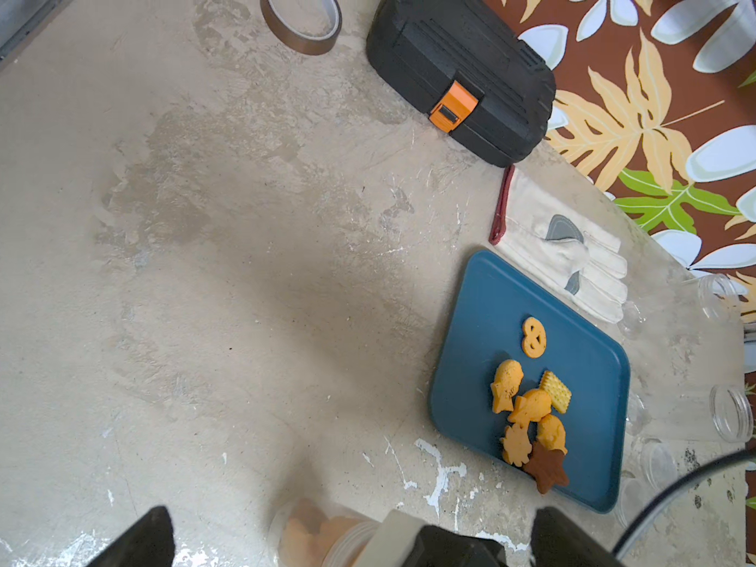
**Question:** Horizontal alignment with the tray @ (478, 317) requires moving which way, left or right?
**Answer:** right

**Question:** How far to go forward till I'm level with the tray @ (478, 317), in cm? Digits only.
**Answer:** 33.4

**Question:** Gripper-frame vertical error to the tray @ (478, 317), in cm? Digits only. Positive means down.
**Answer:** 10.5

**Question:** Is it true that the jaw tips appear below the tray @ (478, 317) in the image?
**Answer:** yes

